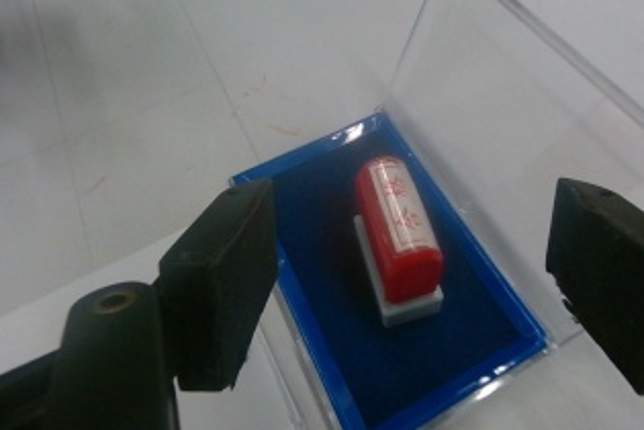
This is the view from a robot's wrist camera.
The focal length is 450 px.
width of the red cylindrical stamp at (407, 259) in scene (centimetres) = 2.0
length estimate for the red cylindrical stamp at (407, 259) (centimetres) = 5.1
